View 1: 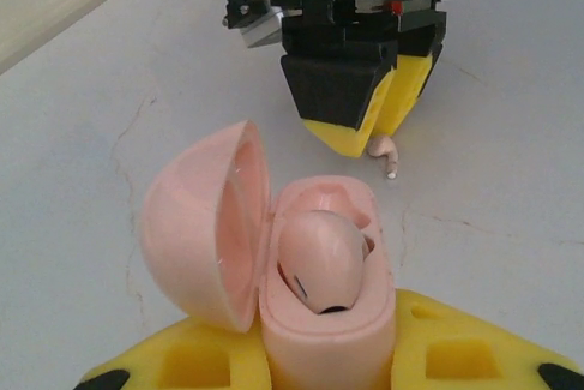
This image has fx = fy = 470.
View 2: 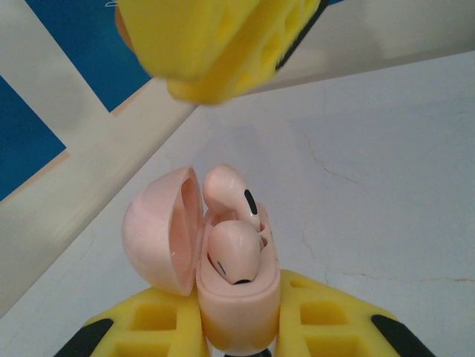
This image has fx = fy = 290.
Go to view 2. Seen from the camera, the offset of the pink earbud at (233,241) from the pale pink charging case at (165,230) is 1.5 cm right, 0.3 cm down and 0.3 cm forward.
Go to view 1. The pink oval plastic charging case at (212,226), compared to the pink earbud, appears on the left side in the image.
